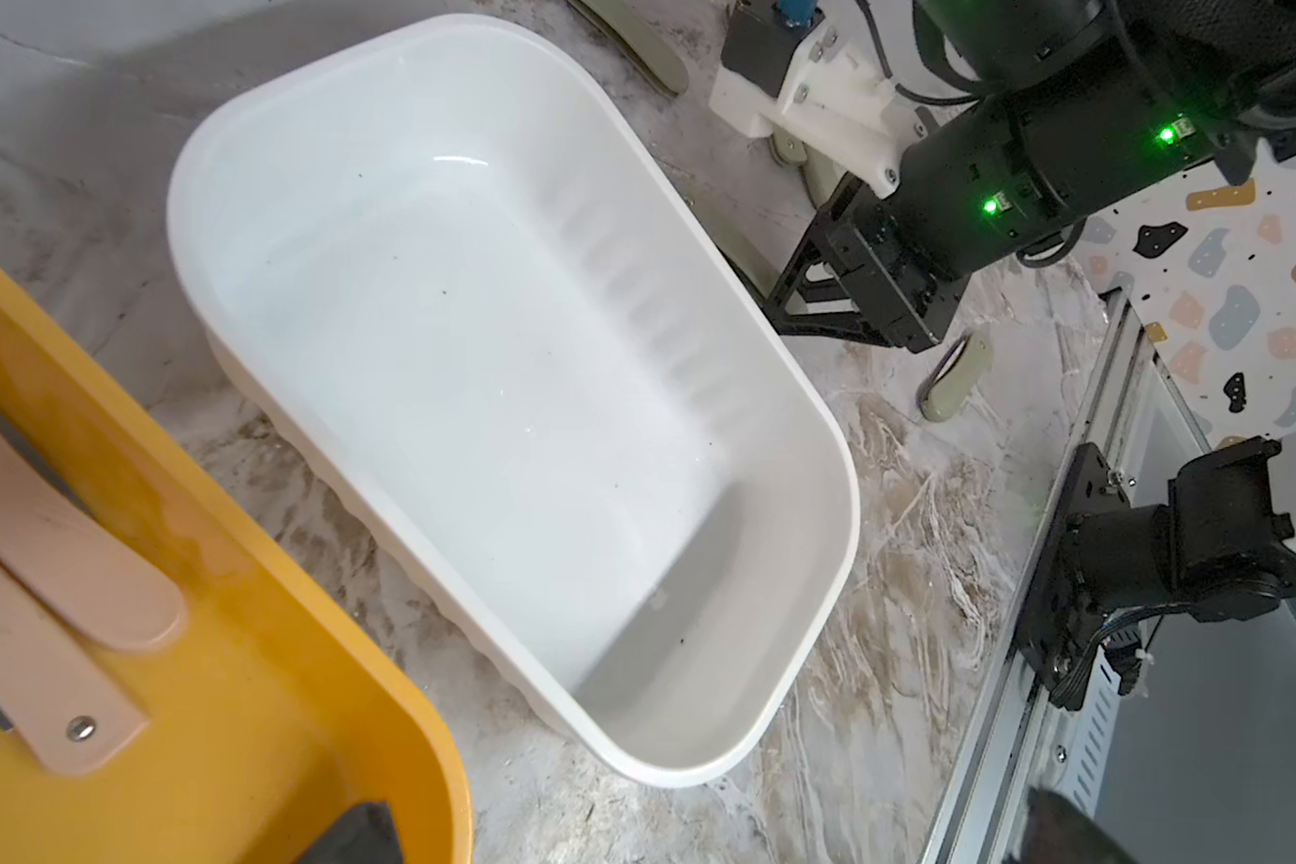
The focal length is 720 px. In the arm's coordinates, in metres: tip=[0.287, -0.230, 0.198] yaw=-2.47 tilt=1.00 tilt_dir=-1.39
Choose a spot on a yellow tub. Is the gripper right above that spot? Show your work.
Yellow tub: pixel (407, 759)
Where the gripper would land: (435, 778)
Offset right in the image: about -0.003 m
Offset up in the image: about 0.004 m
Image right, in the arm's axes = (cos(yaw), sin(yaw)) = (cos(-2.47), sin(-2.47)) = (-0.783, -0.622)
Image up, in the arm's axes = (-sin(yaw), cos(yaw)) = (0.622, -0.783)
Move = offset right * image right + offset up * image up = -0.003 * (-0.783, -0.622) + 0.004 * (0.622, -0.783) = (0.005, -0.001) m
New position = tip + move = (0.287, -0.230) + (0.005, -0.001) = (0.292, -0.231) m
Distance to move = sqrt(0.005^2 + (-0.001)^2) = 0.005 m
Lined up (within 0.02 m)? 0.005 < 0.02, so yes
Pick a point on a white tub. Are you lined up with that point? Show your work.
White tub: pixel (831, 443)
Where the gripper would land: (435, 778)
Offset right in the image: about 0.150 m
Offset up in the image: about 0.115 m
Image right, in the arm's axes = (cos(yaw), sin(yaw)) = (cos(-2.47), sin(-2.47)) = (-0.783, -0.622)
Image up, in the arm's axes = (-sin(yaw), cos(yaw)) = (0.622, -0.783)
Move = offset right * image right + offset up * image up = 0.150 * (-0.783, -0.622) + 0.115 * (0.622, -0.783) = (-0.046, -0.183) m
New position = tip + move = (0.287, -0.230) + (-0.046, -0.183) = (0.241, -0.413) m
Distance to move = sqrt((-0.046)^2 + (-0.183)^2) = 0.189 m
Lined up (within 0.02 m)? 0.189 >= 0.02, so no
